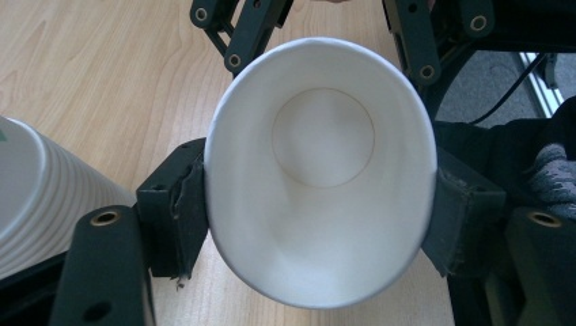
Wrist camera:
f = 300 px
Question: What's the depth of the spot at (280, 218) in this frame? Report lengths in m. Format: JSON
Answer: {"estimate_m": 0.102}

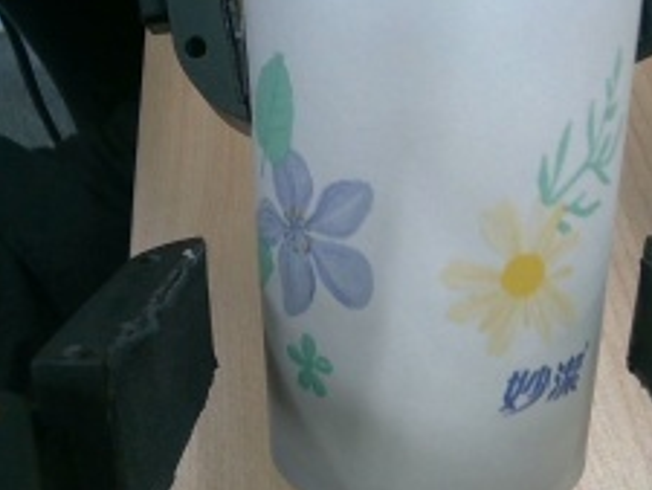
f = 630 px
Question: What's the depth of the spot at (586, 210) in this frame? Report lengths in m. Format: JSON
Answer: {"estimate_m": 0.086}

